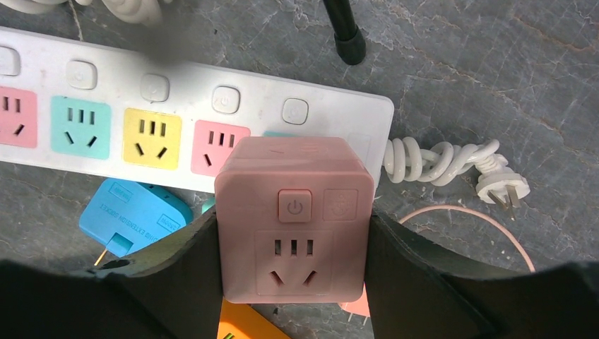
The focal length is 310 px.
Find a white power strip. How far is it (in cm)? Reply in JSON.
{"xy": [94, 84], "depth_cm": 17.6}
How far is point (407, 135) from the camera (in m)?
0.222
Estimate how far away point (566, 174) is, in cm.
23.4
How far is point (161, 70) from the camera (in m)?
0.176
